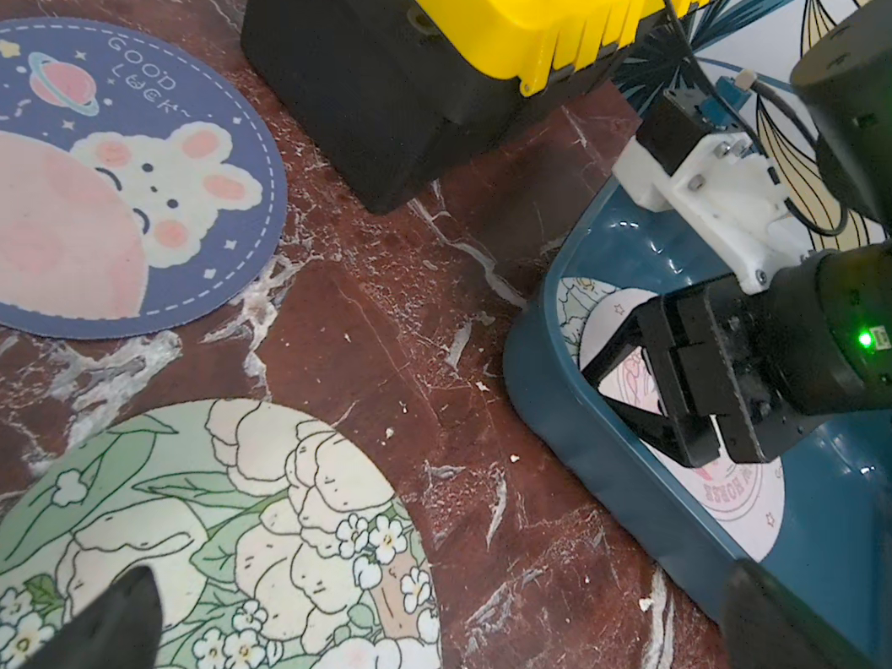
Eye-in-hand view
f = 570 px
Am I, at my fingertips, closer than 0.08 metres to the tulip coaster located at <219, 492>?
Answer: no
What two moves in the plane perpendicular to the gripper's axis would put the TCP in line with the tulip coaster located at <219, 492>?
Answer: left: 0.091 metres and down: 0.097 metres
